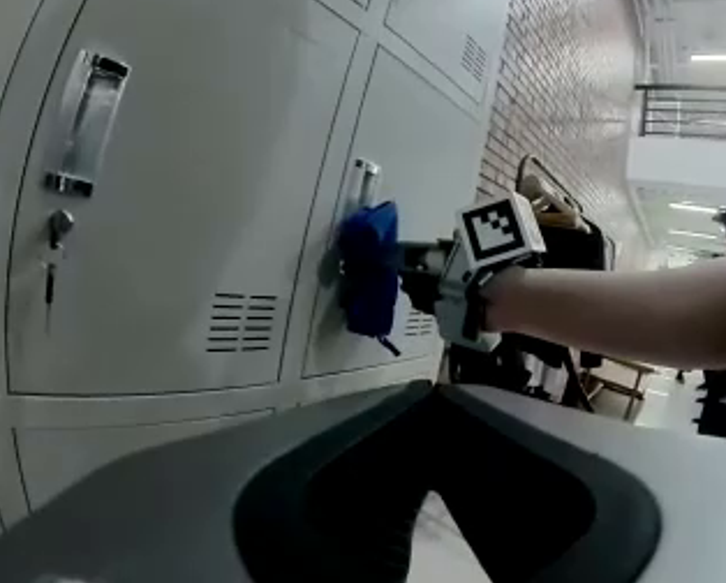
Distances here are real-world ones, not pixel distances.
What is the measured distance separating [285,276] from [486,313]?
0.213 meters

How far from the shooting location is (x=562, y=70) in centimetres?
170.2

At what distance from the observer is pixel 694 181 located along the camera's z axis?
2.962 metres

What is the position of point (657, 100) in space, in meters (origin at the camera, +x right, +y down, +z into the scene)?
(4.138, -2.588, 3.337)

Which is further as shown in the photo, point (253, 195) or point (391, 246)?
point (391, 246)

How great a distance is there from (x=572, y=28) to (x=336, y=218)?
2.604 metres

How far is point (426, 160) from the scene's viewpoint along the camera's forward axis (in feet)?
1.547

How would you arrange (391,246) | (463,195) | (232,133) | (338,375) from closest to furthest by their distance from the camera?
(232,133)
(391,246)
(338,375)
(463,195)

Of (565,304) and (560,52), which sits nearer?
(565,304)

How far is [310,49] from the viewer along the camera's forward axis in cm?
30.8

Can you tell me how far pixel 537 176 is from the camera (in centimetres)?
122.7

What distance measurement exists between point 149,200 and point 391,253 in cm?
24.5

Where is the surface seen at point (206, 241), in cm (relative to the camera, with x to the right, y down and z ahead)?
(-14.1, -4.1, 30.9)

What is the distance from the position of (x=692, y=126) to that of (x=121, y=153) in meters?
5.674

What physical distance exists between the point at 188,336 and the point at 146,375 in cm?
5.2

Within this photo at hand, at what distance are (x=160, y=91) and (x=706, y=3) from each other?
5.977 meters

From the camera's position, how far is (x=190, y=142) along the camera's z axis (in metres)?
0.272

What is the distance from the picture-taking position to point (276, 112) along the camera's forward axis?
1.018 feet

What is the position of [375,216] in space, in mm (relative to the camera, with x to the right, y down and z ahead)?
(13, -84, 387)

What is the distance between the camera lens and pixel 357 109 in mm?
368

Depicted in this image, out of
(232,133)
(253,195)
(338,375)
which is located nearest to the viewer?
(232,133)

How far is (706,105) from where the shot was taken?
2805mm

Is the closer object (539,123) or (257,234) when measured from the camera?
(257,234)
